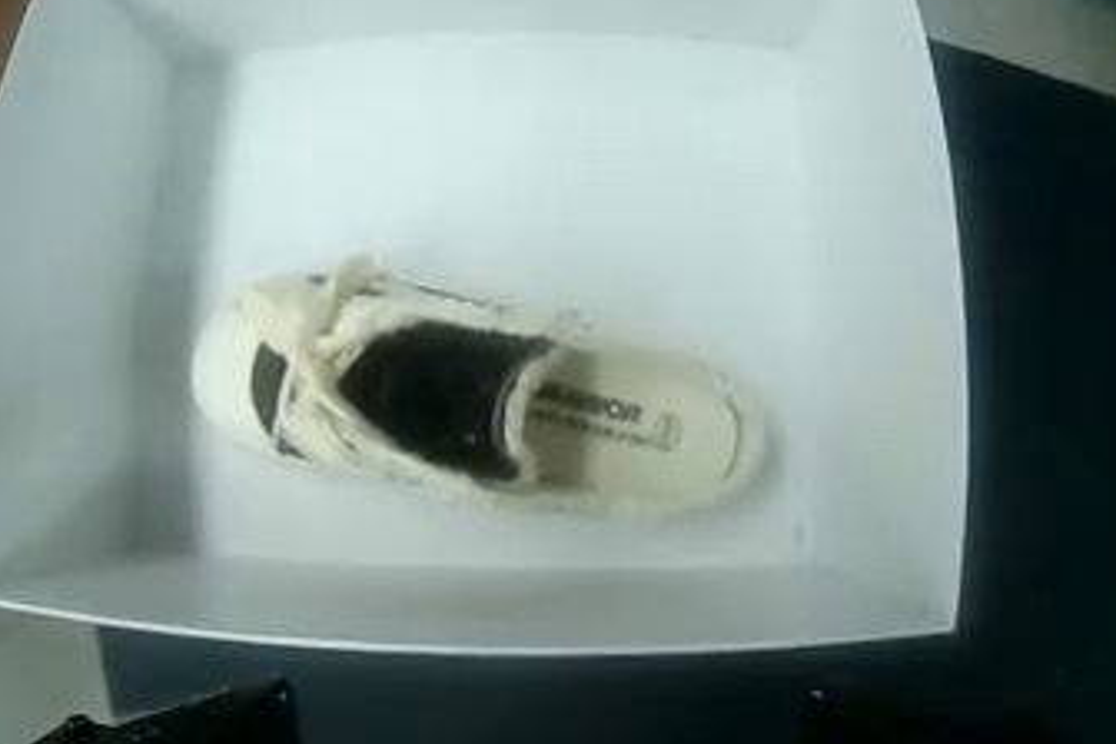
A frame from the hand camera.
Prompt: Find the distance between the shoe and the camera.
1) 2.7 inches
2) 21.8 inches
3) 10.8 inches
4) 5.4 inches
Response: 3

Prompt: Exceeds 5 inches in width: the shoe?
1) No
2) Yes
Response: 1

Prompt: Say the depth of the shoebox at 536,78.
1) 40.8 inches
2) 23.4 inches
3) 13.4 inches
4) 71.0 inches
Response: 3

